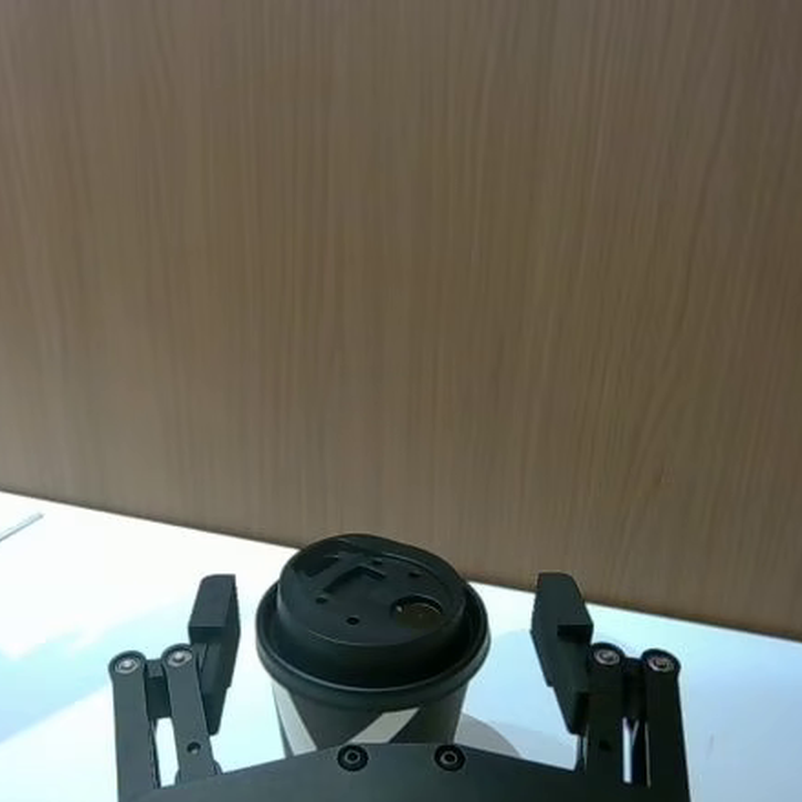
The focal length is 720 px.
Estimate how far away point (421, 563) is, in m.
0.295
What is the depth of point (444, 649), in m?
0.257
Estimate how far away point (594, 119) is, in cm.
36.3
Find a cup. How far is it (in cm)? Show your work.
Pixel: (371, 631)
Edge pixels: (258, 650), (487, 630)
Span in the image = sqrt((487 - 258)**2 + (650 - 630)**2) = 230 px
Physical span ~ 8.6 cm
Depth = focal length * physical span / span in the image = 720 * 8.6 / 230 = 26.9 cm
